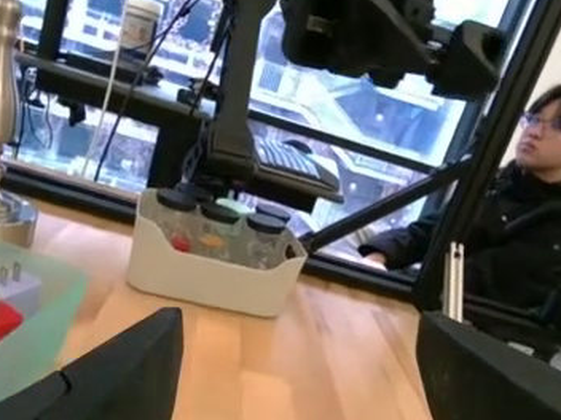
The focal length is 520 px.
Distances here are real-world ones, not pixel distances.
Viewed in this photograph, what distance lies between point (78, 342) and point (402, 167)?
3557 mm

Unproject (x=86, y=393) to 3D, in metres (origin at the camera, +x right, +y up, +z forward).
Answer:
(-0.025, -0.024, 0.065)

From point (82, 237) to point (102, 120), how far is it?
0.635 meters

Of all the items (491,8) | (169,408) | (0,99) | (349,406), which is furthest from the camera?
(491,8)

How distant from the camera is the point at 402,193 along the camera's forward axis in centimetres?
77.3

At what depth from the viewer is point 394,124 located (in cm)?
374.1

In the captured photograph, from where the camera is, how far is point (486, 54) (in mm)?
445

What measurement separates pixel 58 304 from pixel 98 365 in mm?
308

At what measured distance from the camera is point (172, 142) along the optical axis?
3.703 feet

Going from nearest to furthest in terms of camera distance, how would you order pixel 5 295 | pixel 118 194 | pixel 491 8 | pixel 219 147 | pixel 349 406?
pixel 5 295 < pixel 349 406 < pixel 219 147 < pixel 118 194 < pixel 491 8

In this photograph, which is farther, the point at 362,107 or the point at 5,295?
the point at 362,107

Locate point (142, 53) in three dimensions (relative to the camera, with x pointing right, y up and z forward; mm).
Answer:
(-393, 443, 1467)

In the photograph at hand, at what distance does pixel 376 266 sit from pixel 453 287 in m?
0.164

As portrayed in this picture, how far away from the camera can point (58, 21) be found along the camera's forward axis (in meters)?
1.138

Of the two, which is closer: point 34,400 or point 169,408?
point 34,400

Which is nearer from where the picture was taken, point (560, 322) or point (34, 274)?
point (34, 274)

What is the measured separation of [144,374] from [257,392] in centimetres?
38.2

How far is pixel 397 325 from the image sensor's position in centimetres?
69.6

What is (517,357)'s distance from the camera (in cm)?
8.3

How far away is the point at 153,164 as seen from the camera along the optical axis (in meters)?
1.158

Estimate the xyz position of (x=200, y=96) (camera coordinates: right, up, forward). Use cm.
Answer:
(-18.4, 25.6, 117.4)

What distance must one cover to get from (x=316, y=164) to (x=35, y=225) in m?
0.764

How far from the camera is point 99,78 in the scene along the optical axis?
114.9cm
